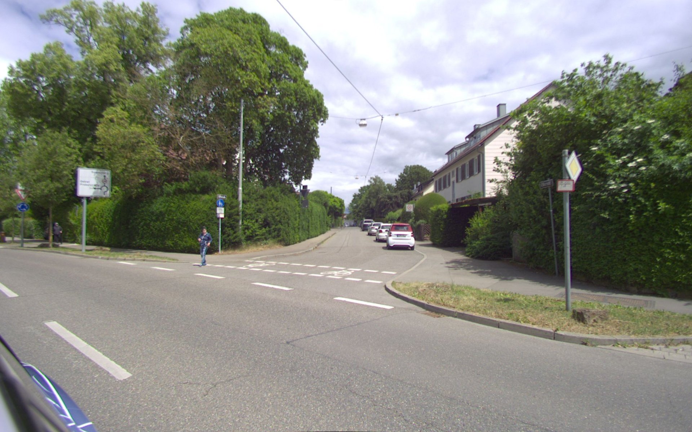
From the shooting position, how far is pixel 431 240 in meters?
23.3

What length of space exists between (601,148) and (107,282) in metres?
13.0

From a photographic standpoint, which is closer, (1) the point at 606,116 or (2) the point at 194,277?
(1) the point at 606,116

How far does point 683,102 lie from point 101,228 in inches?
1250

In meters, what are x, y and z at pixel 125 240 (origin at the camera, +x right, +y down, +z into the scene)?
(-14.33, 1.67, 23.91)

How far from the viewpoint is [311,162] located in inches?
1047

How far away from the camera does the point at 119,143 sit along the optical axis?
19.7 metres

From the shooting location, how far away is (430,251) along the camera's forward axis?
19.8m

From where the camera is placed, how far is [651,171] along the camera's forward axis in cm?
803

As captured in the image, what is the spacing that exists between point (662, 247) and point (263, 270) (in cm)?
1099

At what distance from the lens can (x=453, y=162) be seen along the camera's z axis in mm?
33208

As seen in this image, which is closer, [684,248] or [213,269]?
[684,248]

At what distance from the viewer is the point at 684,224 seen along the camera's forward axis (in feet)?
25.0

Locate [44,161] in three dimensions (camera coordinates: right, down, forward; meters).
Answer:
(-18.27, -3.22, 22.20)

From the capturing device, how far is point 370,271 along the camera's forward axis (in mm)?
12399

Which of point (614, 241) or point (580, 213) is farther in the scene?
point (580, 213)

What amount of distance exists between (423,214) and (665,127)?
2125 centimetres

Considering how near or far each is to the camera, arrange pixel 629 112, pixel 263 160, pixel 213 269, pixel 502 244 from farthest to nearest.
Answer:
pixel 263 160 → pixel 502 244 → pixel 213 269 → pixel 629 112

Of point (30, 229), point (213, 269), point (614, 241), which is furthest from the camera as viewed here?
point (30, 229)

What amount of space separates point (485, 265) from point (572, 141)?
493 cm

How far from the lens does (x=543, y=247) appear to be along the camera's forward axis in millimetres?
11251

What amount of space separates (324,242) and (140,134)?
1551 cm

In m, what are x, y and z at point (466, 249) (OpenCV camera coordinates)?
(6.71, 1.82, 19.19)
